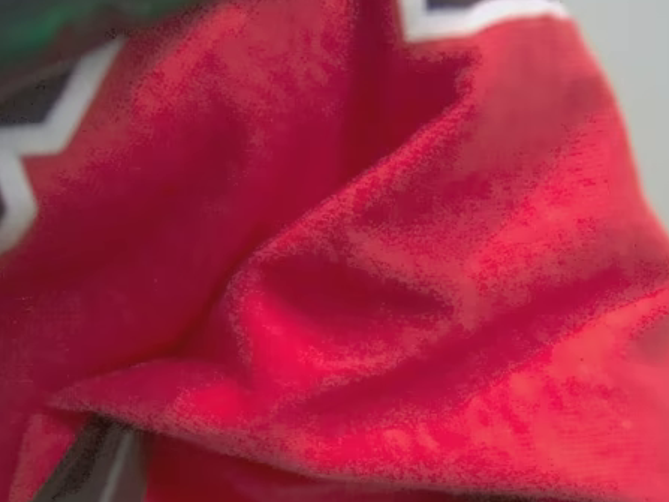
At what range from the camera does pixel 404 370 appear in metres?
0.089

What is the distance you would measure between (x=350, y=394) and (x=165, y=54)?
0.044 m

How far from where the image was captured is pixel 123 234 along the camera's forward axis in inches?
3.50

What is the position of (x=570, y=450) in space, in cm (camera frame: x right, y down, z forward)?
(2.8, 2.4, 8.7)

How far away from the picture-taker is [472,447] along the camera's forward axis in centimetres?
8.6

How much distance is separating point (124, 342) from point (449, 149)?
0.048 metres

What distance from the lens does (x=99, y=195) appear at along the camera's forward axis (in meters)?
0.084

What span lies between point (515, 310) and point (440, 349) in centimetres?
1.1

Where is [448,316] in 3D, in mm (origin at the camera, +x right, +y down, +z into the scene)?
(14, 8, 89)

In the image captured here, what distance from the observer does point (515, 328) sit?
0.305 ft

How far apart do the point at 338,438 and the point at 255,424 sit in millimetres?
10

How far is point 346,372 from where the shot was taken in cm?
8.8

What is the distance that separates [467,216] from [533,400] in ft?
0.078

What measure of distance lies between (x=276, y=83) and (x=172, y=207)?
0.063 feet

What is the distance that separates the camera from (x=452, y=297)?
8.9 cm

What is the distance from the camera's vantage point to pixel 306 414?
0.285 feet

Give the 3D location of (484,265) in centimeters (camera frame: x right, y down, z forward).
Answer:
(1.8, 0.2, 9.1)

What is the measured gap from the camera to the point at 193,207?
91 millimetres
